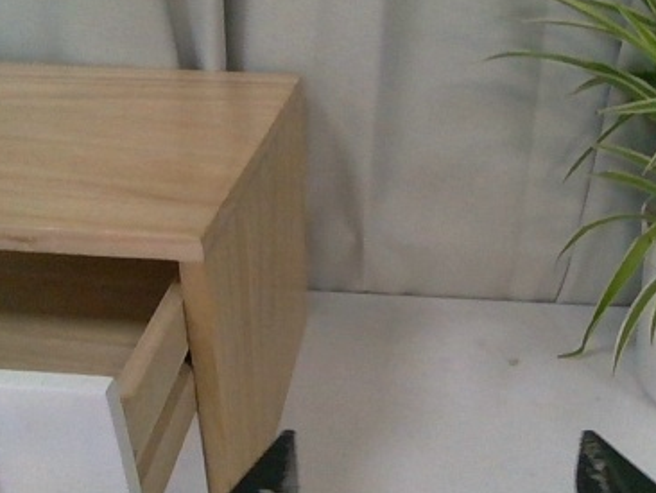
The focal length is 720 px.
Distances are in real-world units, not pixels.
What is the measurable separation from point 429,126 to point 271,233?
17.9 cm

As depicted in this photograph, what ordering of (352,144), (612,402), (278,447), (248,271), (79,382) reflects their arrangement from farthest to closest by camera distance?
(352,144), (612,402), (248,271), (79,382), (278,447)

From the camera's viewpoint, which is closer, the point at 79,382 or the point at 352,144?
the point at 79,382

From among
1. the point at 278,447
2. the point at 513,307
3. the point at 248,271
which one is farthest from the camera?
the point at 513,307

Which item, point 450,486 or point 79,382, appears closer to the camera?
point 79,382

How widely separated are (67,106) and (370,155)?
22.5cm

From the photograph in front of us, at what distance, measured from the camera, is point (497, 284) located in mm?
624

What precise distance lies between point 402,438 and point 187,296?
240mm

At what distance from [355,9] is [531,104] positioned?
5.85 inches

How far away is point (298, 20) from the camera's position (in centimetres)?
52.3

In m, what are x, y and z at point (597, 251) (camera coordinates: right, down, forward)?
(0.228, 0.005, 0.593)

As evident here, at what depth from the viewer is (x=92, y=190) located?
13.47 inches

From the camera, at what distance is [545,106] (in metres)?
0.537

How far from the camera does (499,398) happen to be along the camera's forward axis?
523 mm

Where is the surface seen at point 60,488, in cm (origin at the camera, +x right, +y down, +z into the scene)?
(-9.5, 8.6, 25.3)

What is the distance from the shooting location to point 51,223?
0.311 m

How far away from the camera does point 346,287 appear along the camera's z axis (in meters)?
0.641

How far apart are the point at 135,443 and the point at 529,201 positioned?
41.2 centimetres

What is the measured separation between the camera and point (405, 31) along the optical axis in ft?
1.717

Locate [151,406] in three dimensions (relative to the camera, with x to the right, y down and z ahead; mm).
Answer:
(-67, 61, 273)

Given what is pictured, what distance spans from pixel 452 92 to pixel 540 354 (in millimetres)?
220

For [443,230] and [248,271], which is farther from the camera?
[443,230]

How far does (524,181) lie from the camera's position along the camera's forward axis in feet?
1.868
